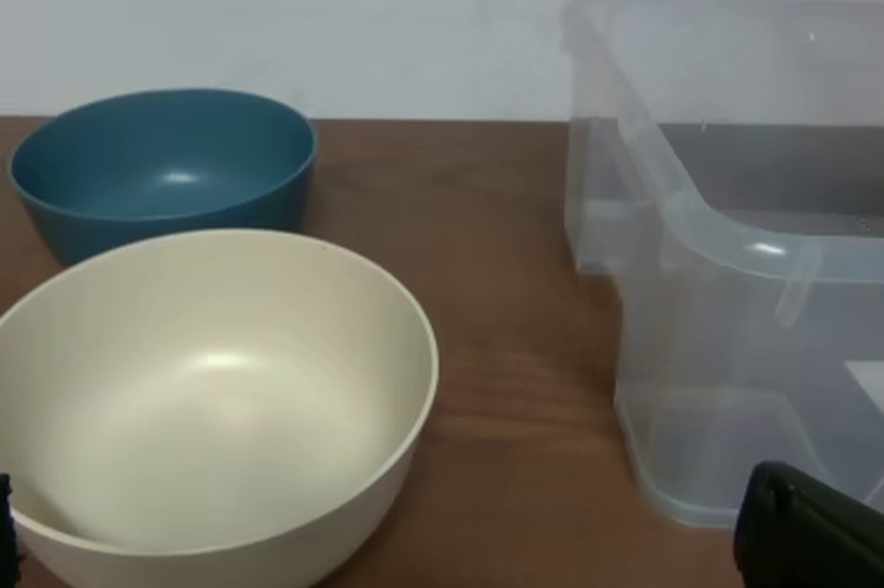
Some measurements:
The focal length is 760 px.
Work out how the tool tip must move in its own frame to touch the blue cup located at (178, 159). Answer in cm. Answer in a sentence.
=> In the gripper frame, the offset from the fingertips to the blue cup located at (178, 159) is 11.7 cm left, 9.4 cm down and 38.5 cm forward.
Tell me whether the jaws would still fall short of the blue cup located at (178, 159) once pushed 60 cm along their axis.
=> no
